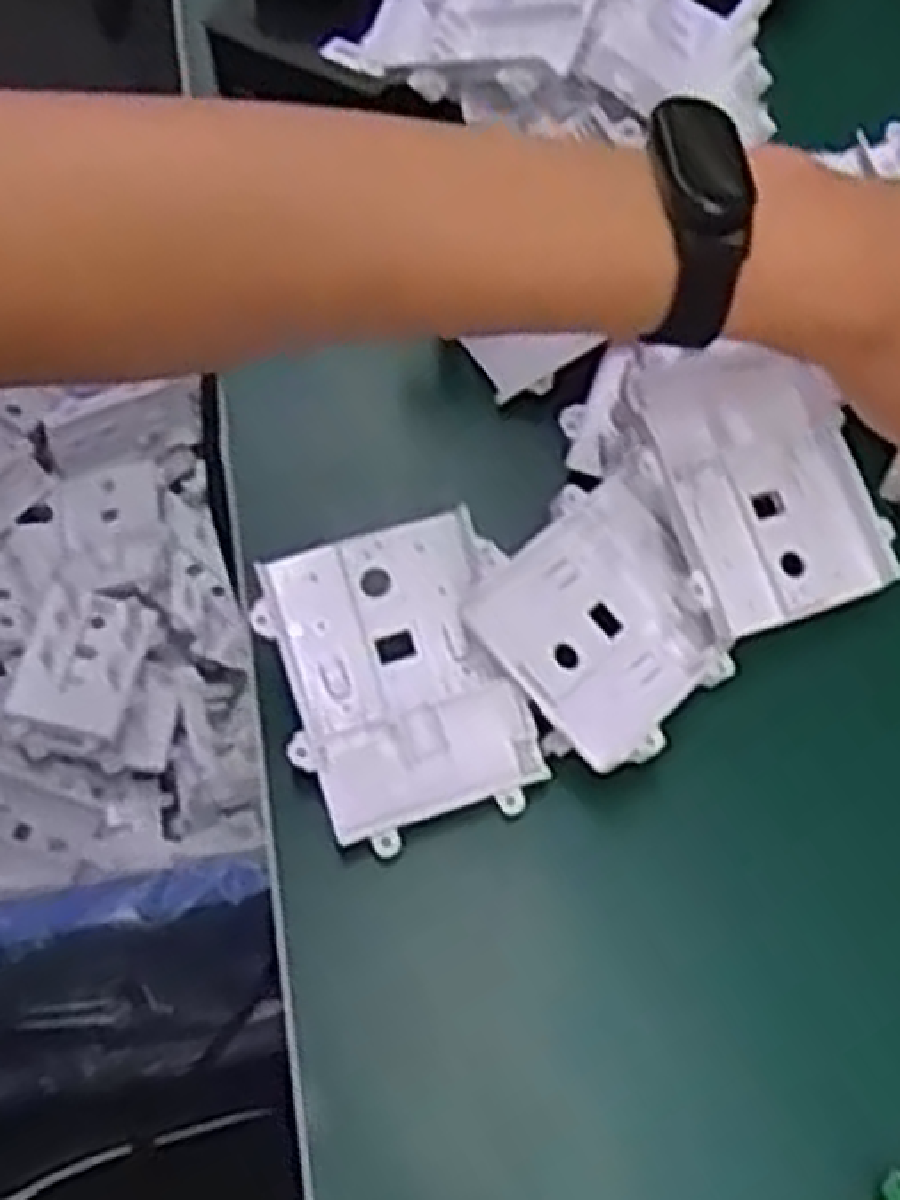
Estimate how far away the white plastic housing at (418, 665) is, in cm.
40.0
